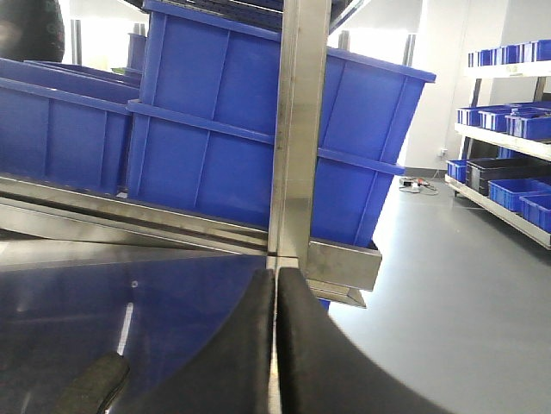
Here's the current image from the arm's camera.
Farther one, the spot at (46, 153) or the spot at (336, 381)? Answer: The spot at (46, 153) is the farther one.
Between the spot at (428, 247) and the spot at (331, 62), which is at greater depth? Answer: The spot at (428, 247), by depth.
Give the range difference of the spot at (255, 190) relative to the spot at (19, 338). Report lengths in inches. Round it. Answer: The spot at (255, 190) sits 13 inches further back.
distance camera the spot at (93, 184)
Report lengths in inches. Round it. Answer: 31 inches, roughly.
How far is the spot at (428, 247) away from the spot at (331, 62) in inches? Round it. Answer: About 114 inches, straight-line.
